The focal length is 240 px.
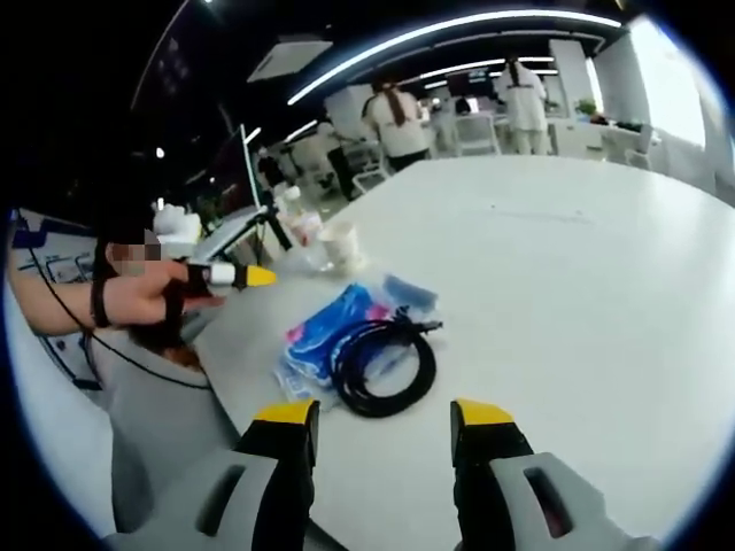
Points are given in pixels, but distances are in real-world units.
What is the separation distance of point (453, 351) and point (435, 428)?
0.283 ft

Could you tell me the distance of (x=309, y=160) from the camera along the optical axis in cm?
388.9

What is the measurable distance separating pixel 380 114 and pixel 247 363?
217.7 cm

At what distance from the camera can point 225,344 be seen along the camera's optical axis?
1.315 ft

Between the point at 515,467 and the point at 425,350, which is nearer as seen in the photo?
the point at 515,467

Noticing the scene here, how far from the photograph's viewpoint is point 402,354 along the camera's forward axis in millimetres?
257

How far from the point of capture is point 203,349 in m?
0.42

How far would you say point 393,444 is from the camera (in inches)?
7.26

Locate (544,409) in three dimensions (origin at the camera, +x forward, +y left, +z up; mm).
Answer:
(155, -146, -108)

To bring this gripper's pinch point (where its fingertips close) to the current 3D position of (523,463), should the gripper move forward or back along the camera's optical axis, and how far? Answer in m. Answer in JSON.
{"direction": "back", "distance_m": 0.081}

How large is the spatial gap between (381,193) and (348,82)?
4358 mm

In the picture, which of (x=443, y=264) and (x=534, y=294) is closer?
(x=534, y=294)

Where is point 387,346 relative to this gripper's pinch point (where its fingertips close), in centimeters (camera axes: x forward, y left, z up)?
(13.4, 0.0, -1.1)

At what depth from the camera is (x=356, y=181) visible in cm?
227.3

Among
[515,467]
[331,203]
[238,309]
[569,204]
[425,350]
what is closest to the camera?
[515,467]

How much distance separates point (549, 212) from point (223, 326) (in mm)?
737

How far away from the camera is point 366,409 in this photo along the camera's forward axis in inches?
8.32

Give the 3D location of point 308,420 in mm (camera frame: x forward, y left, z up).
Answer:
(81, 27, -52)

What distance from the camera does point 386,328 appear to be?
0.886ft

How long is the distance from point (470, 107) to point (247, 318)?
9.608 ft

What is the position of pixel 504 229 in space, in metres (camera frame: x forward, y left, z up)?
(0.390, -0.230, 0.102)

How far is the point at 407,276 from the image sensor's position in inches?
14.89

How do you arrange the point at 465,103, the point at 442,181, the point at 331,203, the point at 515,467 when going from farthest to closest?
the point at 331,203 → the point at 465,103 → the point at 442,181 → the point at 515,467

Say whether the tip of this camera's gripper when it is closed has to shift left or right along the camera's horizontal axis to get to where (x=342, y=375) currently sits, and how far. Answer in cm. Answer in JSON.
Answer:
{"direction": "left", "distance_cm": 4.8}

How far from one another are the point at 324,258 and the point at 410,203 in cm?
30.2

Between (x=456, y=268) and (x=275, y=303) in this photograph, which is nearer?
(x=456, y=268)

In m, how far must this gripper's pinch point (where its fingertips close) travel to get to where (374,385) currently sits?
0.13
